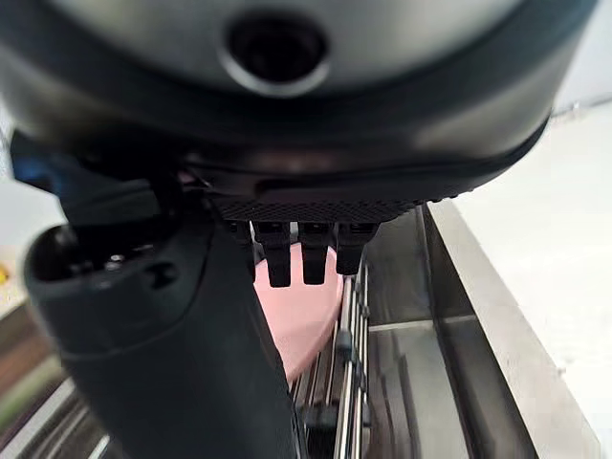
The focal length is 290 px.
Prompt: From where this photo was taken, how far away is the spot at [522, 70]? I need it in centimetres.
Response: 4.7 cm

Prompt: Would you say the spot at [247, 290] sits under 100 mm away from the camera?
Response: yep

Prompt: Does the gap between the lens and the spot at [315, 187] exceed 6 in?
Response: nope

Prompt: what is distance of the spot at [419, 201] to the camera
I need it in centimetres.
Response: 7.7 cm

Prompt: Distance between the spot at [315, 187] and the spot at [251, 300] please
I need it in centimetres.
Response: 3.2 cm

